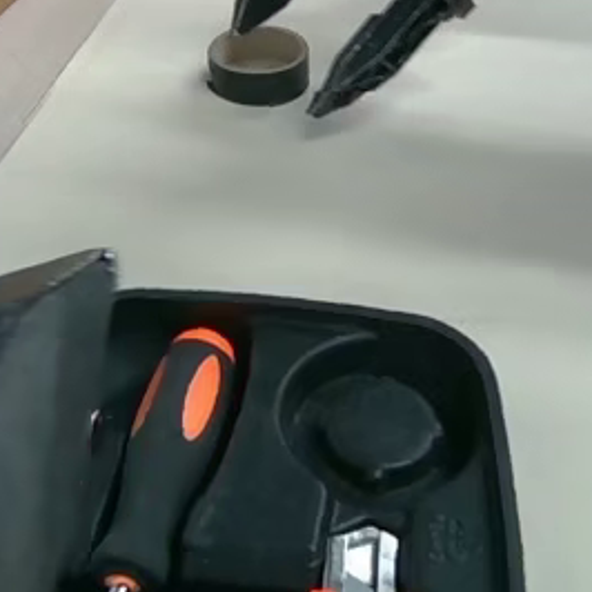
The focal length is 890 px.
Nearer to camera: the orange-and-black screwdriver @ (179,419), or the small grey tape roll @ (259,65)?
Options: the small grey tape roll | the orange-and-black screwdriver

the orange-and-black screwdriver

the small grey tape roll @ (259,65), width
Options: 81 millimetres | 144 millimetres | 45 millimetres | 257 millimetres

45 millimetres

